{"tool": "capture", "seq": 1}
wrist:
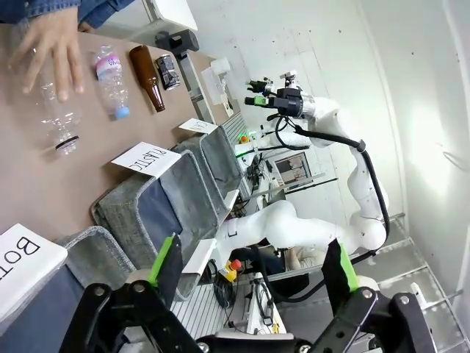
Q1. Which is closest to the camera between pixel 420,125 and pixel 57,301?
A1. Pixel 57,301.

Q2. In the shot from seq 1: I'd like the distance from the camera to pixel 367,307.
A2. ~8.7 centimeters.

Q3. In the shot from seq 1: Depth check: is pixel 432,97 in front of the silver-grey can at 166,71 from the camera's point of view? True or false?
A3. False.

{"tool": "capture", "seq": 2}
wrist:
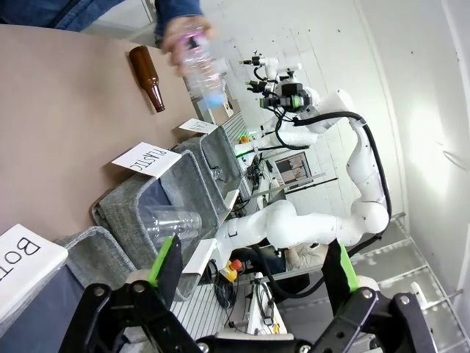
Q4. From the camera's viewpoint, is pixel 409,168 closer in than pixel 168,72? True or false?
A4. False.

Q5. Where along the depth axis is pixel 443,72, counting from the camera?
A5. ~156.4 centimeters.

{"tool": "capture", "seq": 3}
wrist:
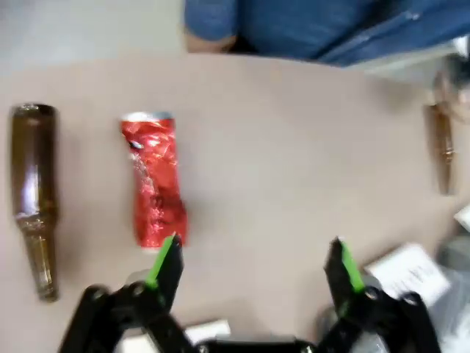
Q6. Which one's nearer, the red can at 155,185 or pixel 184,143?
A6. The red can at 155,185.

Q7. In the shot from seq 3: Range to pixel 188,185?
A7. ~29.4 centimeters.

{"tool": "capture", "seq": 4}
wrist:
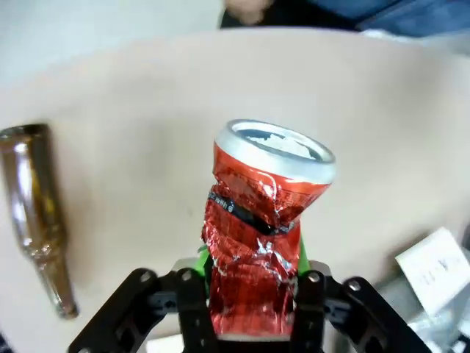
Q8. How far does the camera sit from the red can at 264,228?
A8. ~11.4 centimeters.

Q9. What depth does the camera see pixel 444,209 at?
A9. ~36.1 centimeters.

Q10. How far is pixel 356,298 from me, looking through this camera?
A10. ~9.5 centimeters.

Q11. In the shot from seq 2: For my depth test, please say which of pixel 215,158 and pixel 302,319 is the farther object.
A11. Pixel 302,319.

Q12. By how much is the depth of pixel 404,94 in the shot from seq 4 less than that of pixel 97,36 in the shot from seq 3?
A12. 67.1 centimeters.

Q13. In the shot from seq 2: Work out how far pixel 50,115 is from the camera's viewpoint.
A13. ~36.1 centimeters.

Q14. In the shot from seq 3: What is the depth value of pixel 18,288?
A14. ~22.4 centimeters.

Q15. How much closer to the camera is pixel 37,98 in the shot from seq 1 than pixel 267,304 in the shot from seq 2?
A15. 97.5 centimeters.

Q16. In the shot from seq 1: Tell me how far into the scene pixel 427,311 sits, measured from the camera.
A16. ~203.7 centimeters.

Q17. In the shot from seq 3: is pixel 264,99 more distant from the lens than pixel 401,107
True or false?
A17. False.

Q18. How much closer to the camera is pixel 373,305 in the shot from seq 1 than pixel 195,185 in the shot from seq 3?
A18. 20.9 centimeters.

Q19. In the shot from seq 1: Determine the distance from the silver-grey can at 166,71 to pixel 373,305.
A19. ~84.1 centimeters.

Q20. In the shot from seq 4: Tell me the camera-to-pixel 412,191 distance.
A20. ~32.6 centimeters.

